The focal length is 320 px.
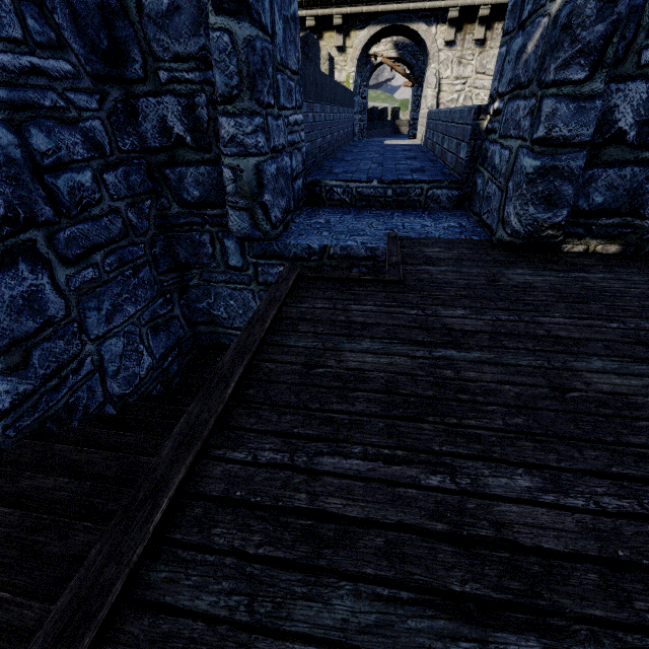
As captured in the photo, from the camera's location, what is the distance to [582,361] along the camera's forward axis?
7.01 ft

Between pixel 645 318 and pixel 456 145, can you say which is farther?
pixel 456 145

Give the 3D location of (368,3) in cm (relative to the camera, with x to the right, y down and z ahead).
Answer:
(154, -1120, 1132)

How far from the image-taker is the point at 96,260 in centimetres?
347

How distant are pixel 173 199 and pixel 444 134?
5.95 m

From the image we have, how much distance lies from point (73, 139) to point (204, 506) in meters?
3.62

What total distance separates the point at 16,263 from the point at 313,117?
5.41m

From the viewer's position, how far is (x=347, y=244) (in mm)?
4219

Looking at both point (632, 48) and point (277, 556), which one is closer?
point (277, 556)

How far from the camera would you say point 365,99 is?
64.0 feet

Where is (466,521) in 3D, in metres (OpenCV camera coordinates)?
(0.58, 0.80, 1.31)

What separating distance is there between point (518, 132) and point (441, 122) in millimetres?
4803

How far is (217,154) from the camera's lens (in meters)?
3.87

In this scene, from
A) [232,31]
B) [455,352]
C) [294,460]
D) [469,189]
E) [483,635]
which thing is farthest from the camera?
[469,189]

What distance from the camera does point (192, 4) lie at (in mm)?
3168

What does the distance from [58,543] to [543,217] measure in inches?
184

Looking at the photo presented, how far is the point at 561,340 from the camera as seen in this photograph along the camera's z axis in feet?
7.67

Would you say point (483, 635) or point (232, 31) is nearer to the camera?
point (483, 635)

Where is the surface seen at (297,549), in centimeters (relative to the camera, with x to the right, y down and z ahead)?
(-10, 86, 124)

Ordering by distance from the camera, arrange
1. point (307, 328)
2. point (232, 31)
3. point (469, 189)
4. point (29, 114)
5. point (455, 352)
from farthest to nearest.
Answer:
1. point (469, 189)
2. point (232, 31)
3. point (29, 114)
4. point (307, 328)
5. point (455, 352)

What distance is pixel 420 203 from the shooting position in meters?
5.57

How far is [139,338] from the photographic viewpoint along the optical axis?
4.20 m

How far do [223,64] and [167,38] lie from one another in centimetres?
78
